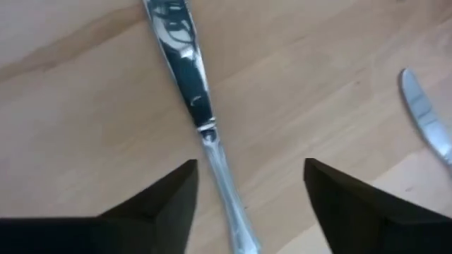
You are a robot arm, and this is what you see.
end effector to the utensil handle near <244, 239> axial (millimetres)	32
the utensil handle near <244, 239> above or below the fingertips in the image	below
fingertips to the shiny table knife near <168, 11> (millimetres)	left: 40; up: 71; forward: 33
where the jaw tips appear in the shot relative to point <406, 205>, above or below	above
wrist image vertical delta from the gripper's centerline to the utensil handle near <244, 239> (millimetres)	down: 78
